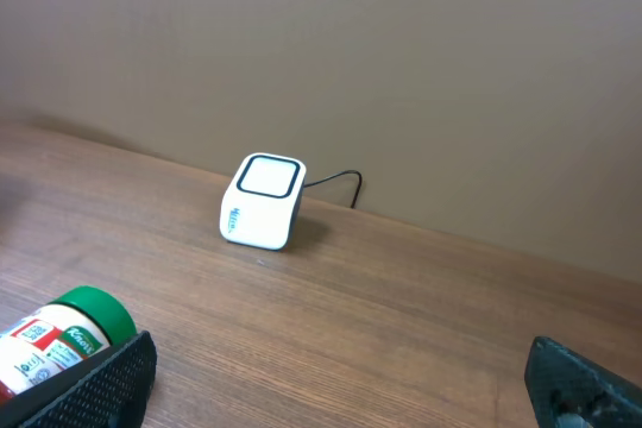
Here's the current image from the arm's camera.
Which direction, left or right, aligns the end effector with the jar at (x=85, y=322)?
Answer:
Left
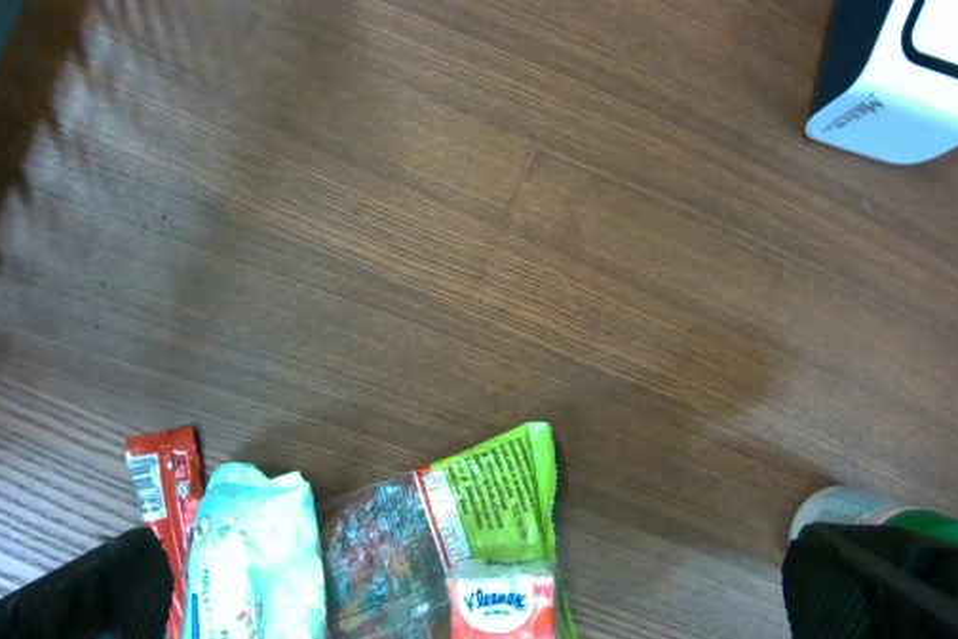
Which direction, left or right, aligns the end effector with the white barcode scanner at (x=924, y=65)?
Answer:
Right
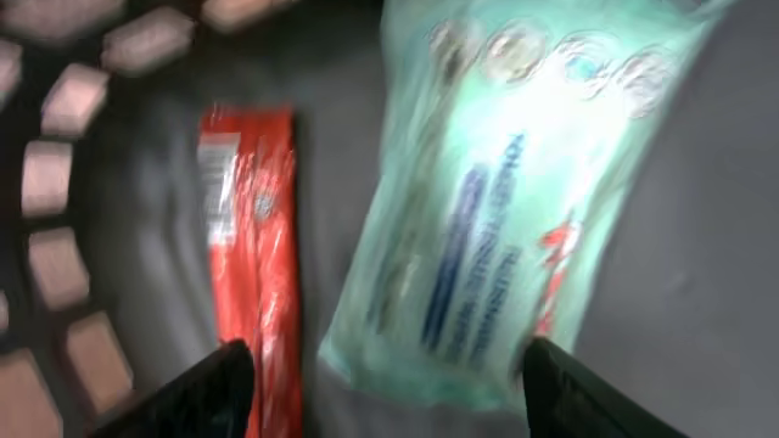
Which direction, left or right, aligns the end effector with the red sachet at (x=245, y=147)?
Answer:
Left
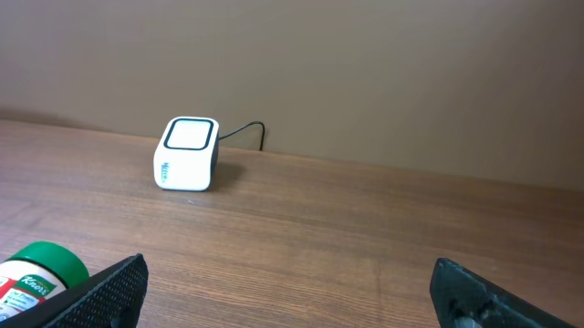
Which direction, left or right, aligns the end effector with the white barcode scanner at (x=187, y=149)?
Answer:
Left
